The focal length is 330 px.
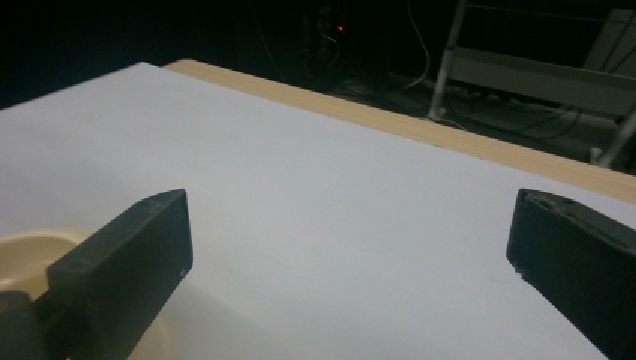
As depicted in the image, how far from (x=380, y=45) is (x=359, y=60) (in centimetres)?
27.9

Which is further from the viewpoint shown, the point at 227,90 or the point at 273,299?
the point at 227,90

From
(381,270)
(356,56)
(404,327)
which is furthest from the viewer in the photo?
(356,56)

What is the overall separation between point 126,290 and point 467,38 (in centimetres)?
173.1

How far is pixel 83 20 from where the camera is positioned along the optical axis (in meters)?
1.048

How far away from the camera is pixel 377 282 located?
0.831ft

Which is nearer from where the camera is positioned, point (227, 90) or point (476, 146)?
point (476, 146)

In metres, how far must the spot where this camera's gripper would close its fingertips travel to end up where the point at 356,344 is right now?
0.148

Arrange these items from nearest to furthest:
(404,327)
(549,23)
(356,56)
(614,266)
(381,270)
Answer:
(614,266) → (404,327) → (381,270) → (549,23) → (356,56)

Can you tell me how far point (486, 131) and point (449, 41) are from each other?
52.3cm

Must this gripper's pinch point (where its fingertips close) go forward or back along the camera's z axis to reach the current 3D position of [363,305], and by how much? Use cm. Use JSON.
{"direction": "forward", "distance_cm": 12.6}

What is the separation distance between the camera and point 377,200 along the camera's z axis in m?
0.325

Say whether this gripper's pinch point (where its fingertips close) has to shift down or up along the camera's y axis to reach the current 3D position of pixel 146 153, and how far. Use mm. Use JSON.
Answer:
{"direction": "up", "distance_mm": 37}

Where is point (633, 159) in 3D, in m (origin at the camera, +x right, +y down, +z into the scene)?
(1.451, -0.090, 1.488)

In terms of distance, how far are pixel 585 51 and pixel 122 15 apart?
6.411 feet

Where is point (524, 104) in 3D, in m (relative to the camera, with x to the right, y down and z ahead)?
(1.209, -0.439, 1.893)

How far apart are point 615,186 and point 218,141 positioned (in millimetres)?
475

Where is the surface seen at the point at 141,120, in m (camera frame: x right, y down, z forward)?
(-0.238, -0.079, 0.439)

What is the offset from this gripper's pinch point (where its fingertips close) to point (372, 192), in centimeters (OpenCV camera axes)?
(4.8, 0.7, 22.1)

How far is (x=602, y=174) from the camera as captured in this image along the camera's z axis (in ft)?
1.303

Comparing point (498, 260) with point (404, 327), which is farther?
point (498, 260)

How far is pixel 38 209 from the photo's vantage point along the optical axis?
0.308m

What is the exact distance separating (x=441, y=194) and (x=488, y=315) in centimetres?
12.9

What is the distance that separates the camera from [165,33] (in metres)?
1.297

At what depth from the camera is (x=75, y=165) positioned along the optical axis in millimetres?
362

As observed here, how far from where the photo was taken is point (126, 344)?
6.3 centimetres

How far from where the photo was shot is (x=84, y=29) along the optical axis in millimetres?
1055
